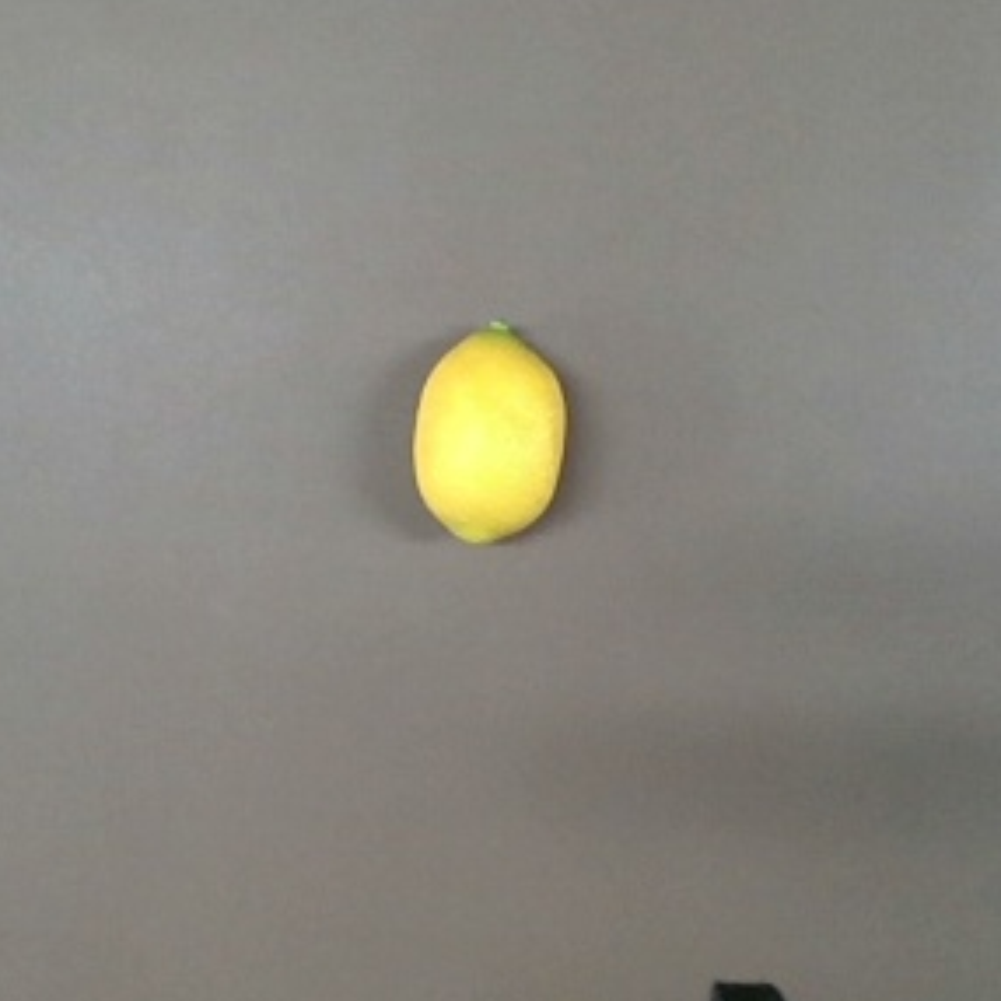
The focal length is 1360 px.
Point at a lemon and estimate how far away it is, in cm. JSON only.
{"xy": [491, 414], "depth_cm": 54.9}
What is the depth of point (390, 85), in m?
0.597
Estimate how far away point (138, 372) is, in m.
0.611
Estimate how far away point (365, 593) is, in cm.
61.6
